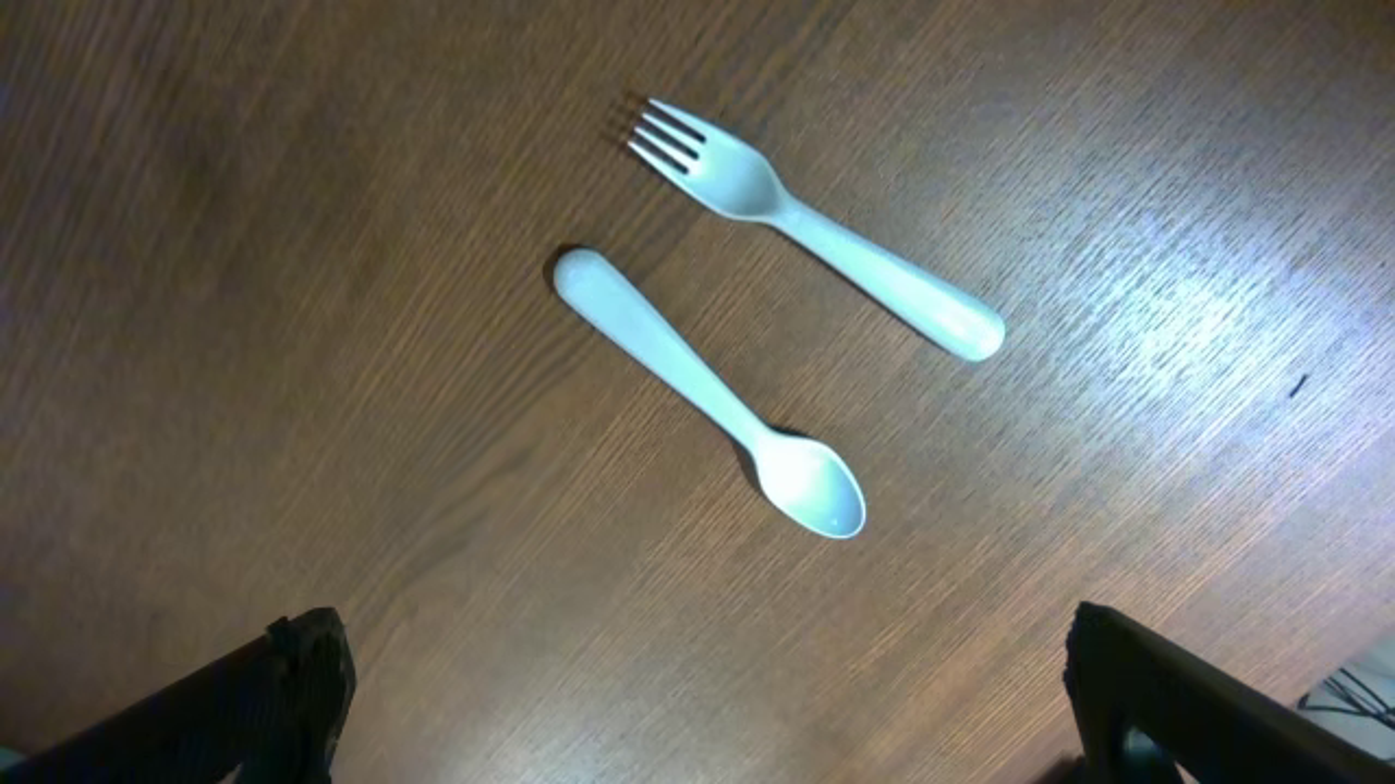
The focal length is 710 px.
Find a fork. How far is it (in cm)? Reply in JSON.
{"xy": [694, 153], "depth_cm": 25.0}
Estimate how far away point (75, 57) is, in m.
0.241
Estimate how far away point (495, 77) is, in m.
0.245
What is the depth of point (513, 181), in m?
0.257
